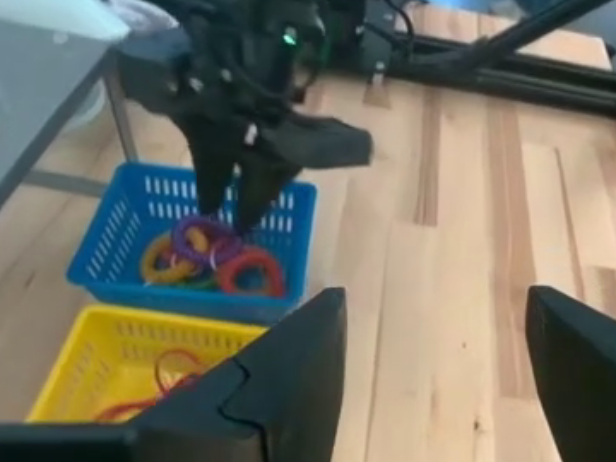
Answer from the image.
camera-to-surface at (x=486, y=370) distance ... 413 millimetres.
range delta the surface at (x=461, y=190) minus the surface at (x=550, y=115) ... -85 millimetres.
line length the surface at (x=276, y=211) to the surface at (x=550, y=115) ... 363 millimetres.
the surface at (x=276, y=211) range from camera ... 467 millimetres.
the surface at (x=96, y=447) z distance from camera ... 37 millimetres.
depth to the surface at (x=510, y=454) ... 373 millimetres.
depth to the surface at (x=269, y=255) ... 453 millimetres.
